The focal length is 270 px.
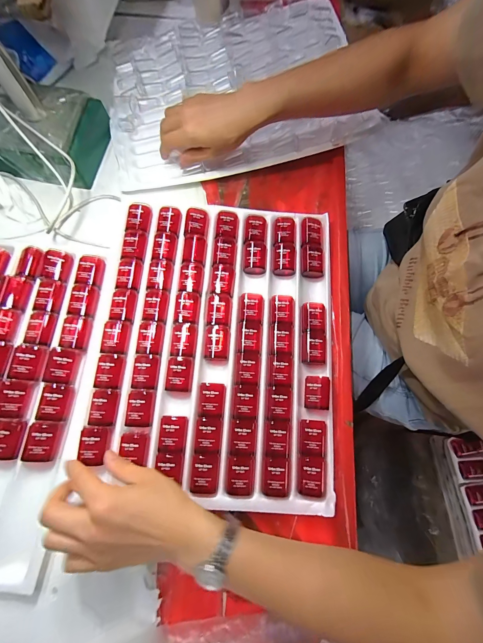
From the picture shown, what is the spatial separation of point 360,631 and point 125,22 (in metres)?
0.890

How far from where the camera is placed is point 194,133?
369 millimetres

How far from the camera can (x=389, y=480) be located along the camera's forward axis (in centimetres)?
66.5

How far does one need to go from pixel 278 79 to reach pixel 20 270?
40.5 centimetres

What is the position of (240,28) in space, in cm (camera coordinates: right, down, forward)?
(0.3, -48.7, 48.9)

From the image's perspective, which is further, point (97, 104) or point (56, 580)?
point (97, 104)

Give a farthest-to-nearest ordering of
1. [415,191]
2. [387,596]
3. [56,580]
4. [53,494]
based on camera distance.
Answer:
[415,191]
[56,580]
[53,494]
[387,596]

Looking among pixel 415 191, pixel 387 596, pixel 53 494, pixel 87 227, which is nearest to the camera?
pixel 387 596

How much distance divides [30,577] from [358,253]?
59.0cm

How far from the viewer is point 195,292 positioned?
36.5 cm

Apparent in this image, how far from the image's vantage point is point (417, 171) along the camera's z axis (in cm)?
67.4

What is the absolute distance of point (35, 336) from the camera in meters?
0.347

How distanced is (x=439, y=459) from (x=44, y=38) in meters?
1.087

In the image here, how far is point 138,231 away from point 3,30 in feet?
1.138

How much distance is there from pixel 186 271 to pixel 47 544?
0.306 meters

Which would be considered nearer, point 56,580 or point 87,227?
point 56,580

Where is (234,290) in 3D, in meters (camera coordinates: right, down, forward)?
(-0.007, -0.039, 0.372)

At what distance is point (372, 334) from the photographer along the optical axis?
42.8 cm

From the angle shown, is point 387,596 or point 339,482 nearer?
point 387,596

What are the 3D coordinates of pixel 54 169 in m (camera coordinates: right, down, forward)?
(-0.259, -0.210, 0.414)

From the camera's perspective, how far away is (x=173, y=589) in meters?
0.282

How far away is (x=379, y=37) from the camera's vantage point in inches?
12.58

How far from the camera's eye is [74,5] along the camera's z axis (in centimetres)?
48.5
